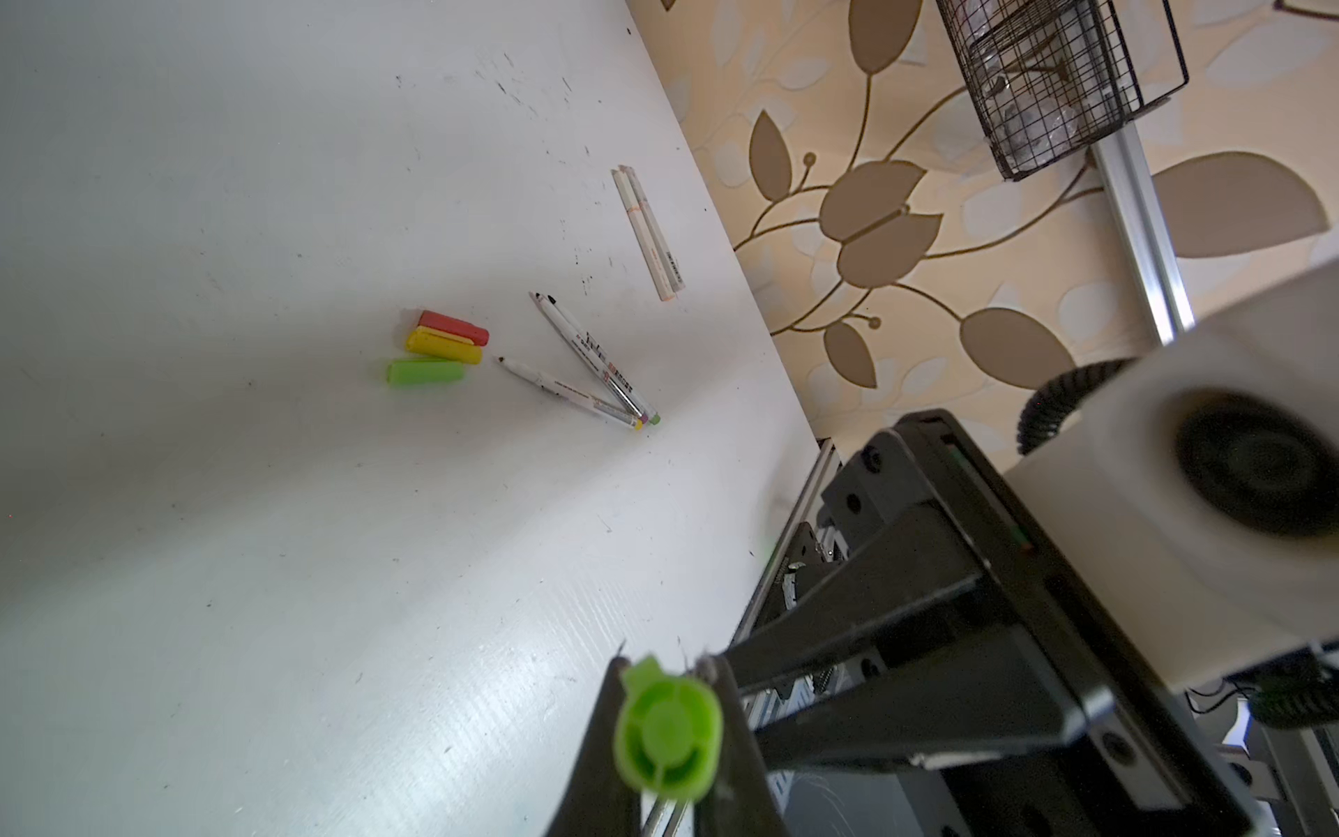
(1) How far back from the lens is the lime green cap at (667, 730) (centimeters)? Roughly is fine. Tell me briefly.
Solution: The lime green cap at (667, 730) is at a depth of 5 cm.
